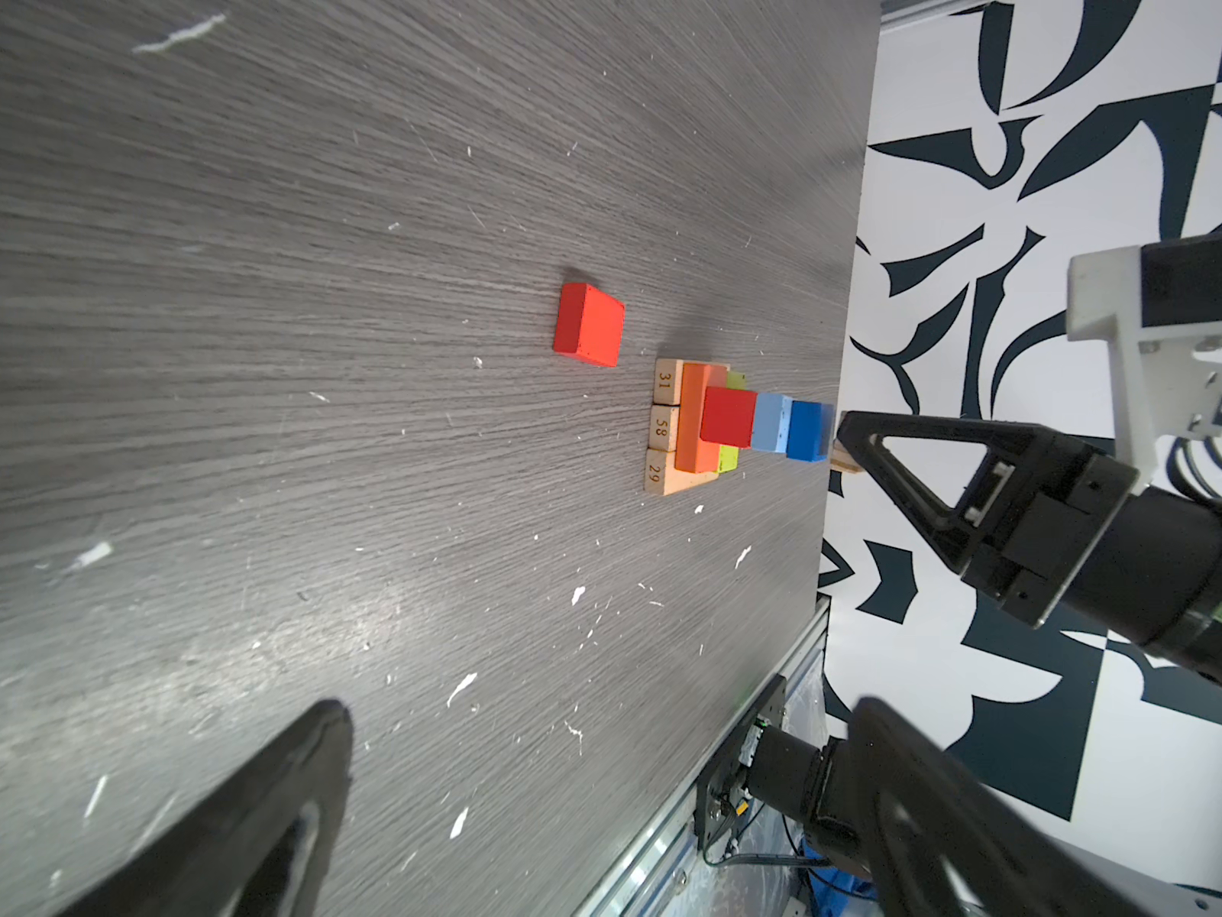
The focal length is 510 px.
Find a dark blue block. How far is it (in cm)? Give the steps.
Pixel: (811, 422)
Endpoints: (807, 460), (814, 403)
Size in pixels = √((814 − 807)² + (460 − 403)²) = 57 px
True size ≈ 2.9 cm
Distance from the camera = focal length × true size ÷ size in pixels = 510 × 2.9 ÷ 57 = 25.9 cm
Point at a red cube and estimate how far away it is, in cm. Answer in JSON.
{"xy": [592, 313], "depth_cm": 22.6}
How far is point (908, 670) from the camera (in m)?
0.692
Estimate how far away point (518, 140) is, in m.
0.201
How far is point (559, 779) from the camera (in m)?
0.276
